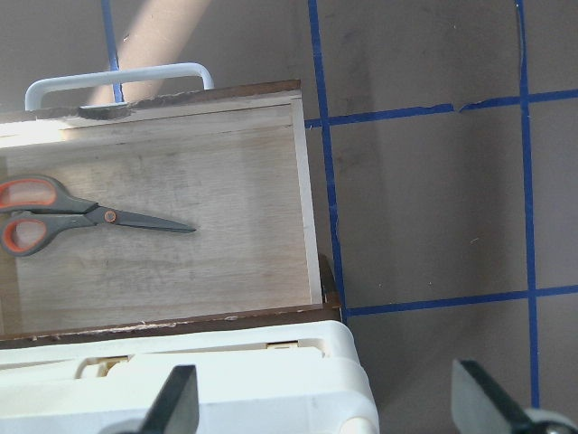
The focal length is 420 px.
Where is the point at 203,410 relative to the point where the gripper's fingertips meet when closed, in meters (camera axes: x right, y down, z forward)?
(-0.056, 0.040, 0.052)

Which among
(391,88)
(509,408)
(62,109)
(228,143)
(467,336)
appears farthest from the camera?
(467,336)

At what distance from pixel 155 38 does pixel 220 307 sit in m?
0.323

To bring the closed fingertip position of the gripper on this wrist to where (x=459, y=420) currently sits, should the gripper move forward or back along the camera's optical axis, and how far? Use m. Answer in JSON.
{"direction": "back", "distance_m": 0.020}

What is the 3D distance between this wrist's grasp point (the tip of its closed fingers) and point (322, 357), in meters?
0.098

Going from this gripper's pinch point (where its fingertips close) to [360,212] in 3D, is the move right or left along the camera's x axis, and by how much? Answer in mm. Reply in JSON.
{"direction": "right", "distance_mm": 73}

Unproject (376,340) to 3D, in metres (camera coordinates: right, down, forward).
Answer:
(0.108, 0.152, 0.525)

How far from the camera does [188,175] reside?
39.5cm

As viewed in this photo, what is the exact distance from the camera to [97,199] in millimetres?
398

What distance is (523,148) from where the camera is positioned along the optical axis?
494mm

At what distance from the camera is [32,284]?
1.316 feet

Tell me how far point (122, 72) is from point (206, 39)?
16.2 centimetres

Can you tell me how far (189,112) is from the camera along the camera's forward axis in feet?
1.154

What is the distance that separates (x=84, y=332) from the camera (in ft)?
1.033

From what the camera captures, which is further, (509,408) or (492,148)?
(492,148)

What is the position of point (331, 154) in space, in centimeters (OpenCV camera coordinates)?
(5.0, -7.7, 50.0)

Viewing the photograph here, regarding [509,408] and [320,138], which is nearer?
[509,408]

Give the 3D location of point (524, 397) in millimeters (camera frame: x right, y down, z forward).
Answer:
(297, 227, 530)

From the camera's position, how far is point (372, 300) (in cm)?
52.0

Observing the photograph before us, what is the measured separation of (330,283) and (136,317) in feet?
0.611

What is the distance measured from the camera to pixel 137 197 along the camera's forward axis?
39.7cm

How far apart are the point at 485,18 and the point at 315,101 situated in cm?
21.5

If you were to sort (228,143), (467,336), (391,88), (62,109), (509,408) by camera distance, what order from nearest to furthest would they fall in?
1. (509,408)
2. (62,109)
3. (228,143)
4. (391,88)
5. (467,336)

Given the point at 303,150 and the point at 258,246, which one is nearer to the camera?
the point at 303,150

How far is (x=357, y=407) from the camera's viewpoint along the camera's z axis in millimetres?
211

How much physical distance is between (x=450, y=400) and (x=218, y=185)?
402 millimetres

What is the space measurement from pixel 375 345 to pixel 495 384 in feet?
1.372
